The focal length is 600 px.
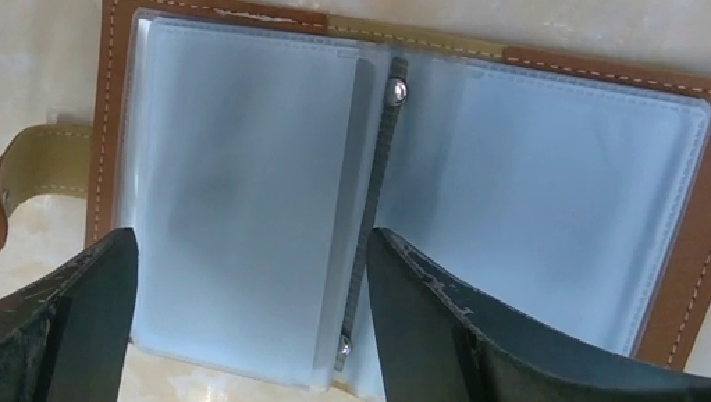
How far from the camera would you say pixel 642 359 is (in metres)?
0.17

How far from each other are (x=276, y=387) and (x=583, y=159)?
0.11 meters

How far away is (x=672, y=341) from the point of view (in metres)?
0.17

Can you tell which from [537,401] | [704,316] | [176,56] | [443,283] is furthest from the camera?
[704,316]

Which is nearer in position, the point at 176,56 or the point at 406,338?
the point at 406,338

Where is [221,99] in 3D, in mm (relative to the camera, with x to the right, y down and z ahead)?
(-33, -25, 143)

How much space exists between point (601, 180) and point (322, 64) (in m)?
0.07

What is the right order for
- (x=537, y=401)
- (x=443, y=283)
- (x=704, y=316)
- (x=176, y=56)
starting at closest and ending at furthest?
(x=537, y=401) < (x=443, y=283) < (x=176, y=56) < (x=704, y=316)

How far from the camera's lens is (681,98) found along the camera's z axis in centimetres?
14.7

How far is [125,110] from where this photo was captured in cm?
15.1

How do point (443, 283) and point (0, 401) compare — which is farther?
point (443, 283)

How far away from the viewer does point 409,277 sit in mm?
114

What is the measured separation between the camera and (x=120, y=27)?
0.15 meters

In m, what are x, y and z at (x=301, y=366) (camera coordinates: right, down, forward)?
(-0.015, 0.045, 0.166)

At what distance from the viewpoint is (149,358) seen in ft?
0.60

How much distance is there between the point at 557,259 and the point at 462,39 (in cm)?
5.8

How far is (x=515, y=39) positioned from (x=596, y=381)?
0.341 feet

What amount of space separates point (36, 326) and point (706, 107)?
0.15m

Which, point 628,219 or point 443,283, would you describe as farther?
point 628,219

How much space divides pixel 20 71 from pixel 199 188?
0.06 meters

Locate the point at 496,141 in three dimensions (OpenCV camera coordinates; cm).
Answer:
(3.2, -1.4, 14.6)

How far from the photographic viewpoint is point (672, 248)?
157mm

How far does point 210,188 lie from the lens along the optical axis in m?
0.15
